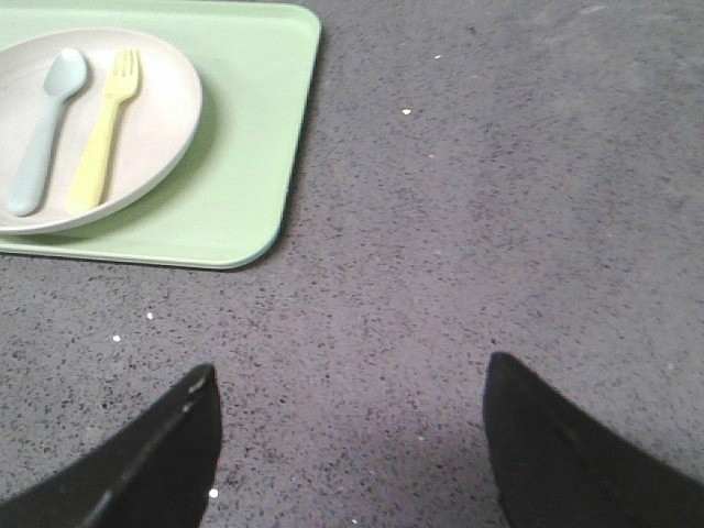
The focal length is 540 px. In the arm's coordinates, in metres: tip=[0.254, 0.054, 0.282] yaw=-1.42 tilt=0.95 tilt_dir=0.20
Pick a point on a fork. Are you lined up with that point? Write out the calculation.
Fork: pixel (86, 187)
Spot straight below the gripper: (391, 518)
Offset right in the image ≈ -0.193 m
Offset up in the image ≈ 0.203 m
Image right, in the arm's axes = (cos(yaw), sin(yaw)) = (cos(-1.42), sin(-1.42)) = (0.150, -0.989)
Image up, in the arm's axes = (-sin(yaw), cos(yaw)) = (0.989, 0.150)
Move = offset right · image right + offset up · image up = -0.193 · (0.150, -0.989) + 0.203 · (0.989, 0.150) = (0.172, 0.221) m
New position = tip + move = (0.254, 0.054) + (0.172, 0.221) = (0.426, 0.275) m
Distance to move = √(0.172² + 0.221²) = 0.280 m
Lined up (within 0.02 m)? 0.280 ≥ 0.02, so no
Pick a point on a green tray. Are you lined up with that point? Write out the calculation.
Green tray: pixel (213, 215)
Spot straight below the gripper: (391, 518)
Offset right in the image ≈ -0.106 m
Offset up in the image ≈ 0.181 m
Image right, in the arm's axes = (cos(yaw), sin(yaw)) = (cos(-1.42), sin(-1.42)) = (0.150, -0.989)
Image up, in the arm's axes = (-sin(yaw), cos(yaw)) = (0.989, 0.150)
Move = offset right · image right + offset up · image up = -0.106 · (0.150, -0.989) + 0.181 · (0.989, 0.150) = (0.163, 0.132) m
New position = tip + move = (0.254, 0.054) + (0.163, 0.132) = (0.417, 0.186) m
Distance to move = √(0.163² + 0.132²) = 0.210 m
Lined up (within 0.02 m)? 0.210 ≥ 0.02, so no
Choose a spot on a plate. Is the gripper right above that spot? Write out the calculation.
Plate: pixel (157, 125)
Spot straight below the gripper: (391, 518)
Offset right in the image ≈ -0.157 m
Offset up in the image ≈ 0.265 m
Image right, in the arm's axes = (cos(yaw), sin(yaw)) = (cos(-1.42), sin(-1.42)) = (0.150, -0.989)
Image up, in the arm's axes = (-sin(yaw), cos(yaw)) = (0.989, 0.150)
Move = offset right · image right + offset up · image up = -0.157 · (0.150, -0.989) + 0.265 · (0.989, 0.150) = (0.239, 0.195) m
New position = tip + move = (0.254, 0.054) + (0.239, 0.195) = (0.493, 0.249) m
Distance to move = √(0.239² + 0.195²) = 0.308 m
Lined up (within 0.02 m)? 0.308 ≥ 0.02, so no
